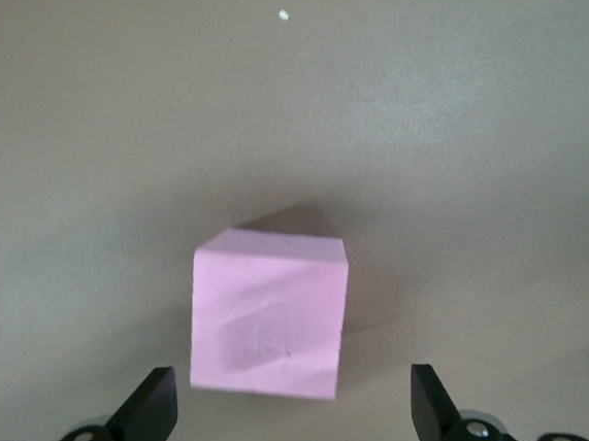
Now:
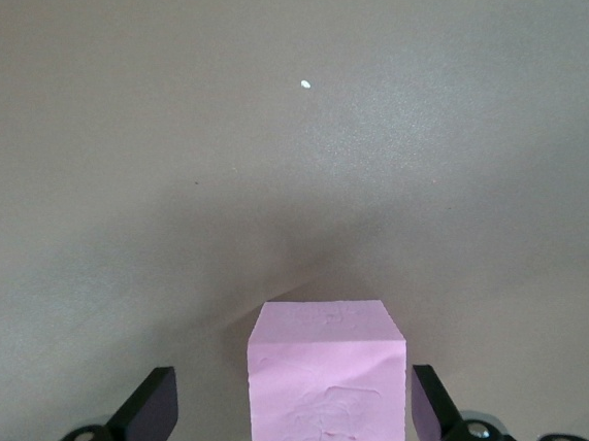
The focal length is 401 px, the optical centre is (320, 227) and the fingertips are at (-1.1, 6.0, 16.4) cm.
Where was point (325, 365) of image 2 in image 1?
[268, 280]
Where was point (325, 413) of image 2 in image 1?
[264, 327]
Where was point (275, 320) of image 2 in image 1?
[231, 240]
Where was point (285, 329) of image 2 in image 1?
[237, 245]
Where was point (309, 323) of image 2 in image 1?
[263, 243]
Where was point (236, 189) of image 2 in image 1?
[209, 116]
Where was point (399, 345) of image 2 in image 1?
[342, 269]
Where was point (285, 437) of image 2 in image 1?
[224, 346]
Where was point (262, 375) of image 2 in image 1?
[206, 283]
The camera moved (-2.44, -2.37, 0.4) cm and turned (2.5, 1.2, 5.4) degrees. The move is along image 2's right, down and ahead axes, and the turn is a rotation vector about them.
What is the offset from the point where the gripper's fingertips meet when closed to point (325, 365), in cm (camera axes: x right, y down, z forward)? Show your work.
In image 1: (268, 280)
Lens distortion: small
Corrected for the turn = (268, 280) rotated by (-2.5, -1.2, -5.4) degrees = (265, 303)
Parallax in y = 303 - 365 = -62 px
Pixels from centre = 303 - 227 = 76 px
Depth = (focal length * move down - pixels from centre * move ahead) / parallax = (401 * (-2.37) - 76 * 0.4) / (-62) = (-950.37 - 30.4) / (-62) = -980.77 / (-62) = 15.8 cm
Right of the camera = (x - centre x) * depth / focal length = (325 - 320) * 15.8 / 401 = 0.2 cm
Down from the camera = (y - centre y) * depth / focal length = (365 - 227) * 15.8 / 401 = 5.4 cm
From the fingertips = (right, down, depth) - fingertips = (0.2, 5.4, 15.8) - (-1.1, 6.0, 16.4) = (1.3, -0.6, -0.6) cm
Between the fingers? yes
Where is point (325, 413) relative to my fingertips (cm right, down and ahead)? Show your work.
In image 1: (264, 327)
Lens distortion: small
Corrected for the turn = (264, 327) rotated by (-2.5, -1.2, -5.4) degrees = (265, 351)
Parallax in y = 351 - 413 = -62 px
Pixels from centre = 351 - 227 = 124 px
Depth = (focal length * move down - pixels from centre * move ahead) / parallax = (401 * (-2.37) - 124 * 0.4) / (-62) = (-950.37 - 49.6) / (-62) = -999.97 / (-62) = 16.1 cm
Right of the camera = (x - centre x) * depth / focal length = (325 - 320) * 16.1 / 401 = 0.2 cm
Down from the camera = (y - centre y) * depth / focal length = (413 - 227) * 16.1 / 401 = 7.5 cm
From the fingertips = (right, down, depth) - fingertips = (0.2, 7.5, 16.1) - (-1.1, 6.0, 16.4) = (1.3, 1.5, -0.3) cm
Between the fingers? maybe
